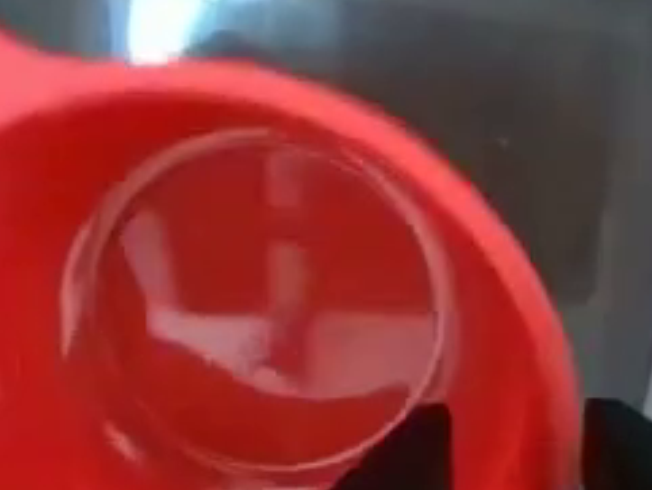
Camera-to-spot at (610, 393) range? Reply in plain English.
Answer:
Its depth is about 15.1 cm.
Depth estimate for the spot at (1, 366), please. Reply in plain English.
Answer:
It's 12.4 cm away.
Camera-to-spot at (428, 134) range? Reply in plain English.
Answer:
I'd say 14.4 cm.
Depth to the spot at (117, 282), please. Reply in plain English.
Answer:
Around 14.1 cm.
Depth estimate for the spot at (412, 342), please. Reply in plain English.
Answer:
It's 14.1 cm away.
